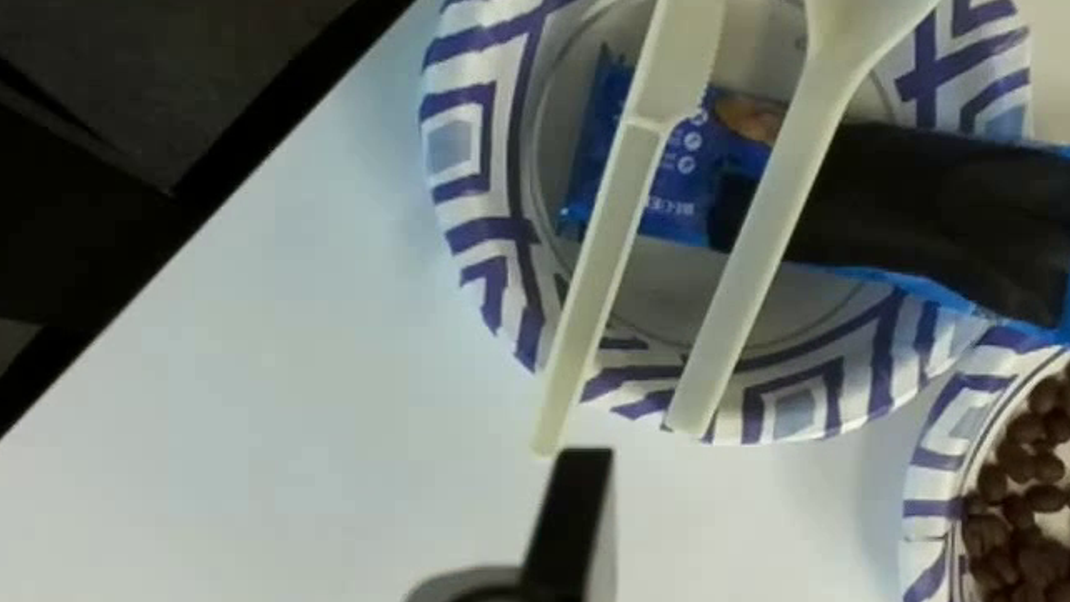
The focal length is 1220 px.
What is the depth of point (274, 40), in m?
1.028
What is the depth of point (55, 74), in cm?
100.9
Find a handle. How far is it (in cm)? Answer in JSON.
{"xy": [824, 80], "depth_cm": 28.3}
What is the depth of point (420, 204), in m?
0.314
